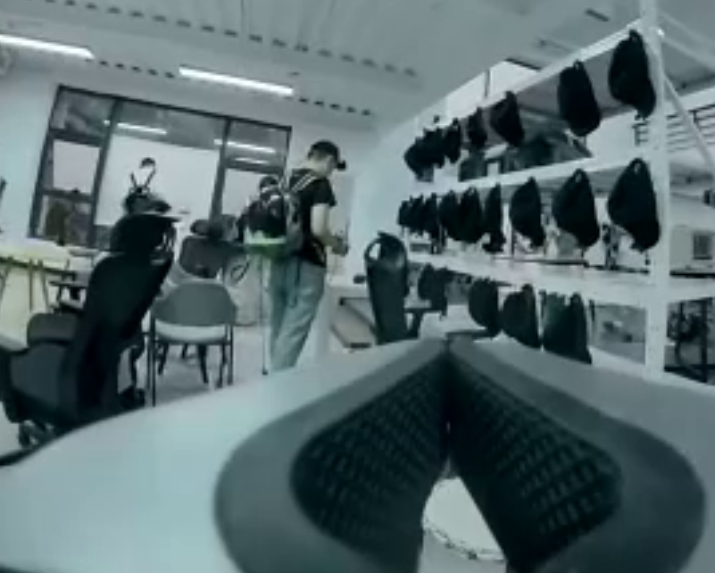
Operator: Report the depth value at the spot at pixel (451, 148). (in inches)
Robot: 83.3 inches, roughly.
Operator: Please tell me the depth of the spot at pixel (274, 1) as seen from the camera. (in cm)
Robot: The spot at pixel (274, 1) sits about 275.4 centimeters away.
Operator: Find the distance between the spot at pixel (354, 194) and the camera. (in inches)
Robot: Roughly 205.6 inches.
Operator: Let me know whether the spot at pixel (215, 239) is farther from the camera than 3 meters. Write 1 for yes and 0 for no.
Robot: 1
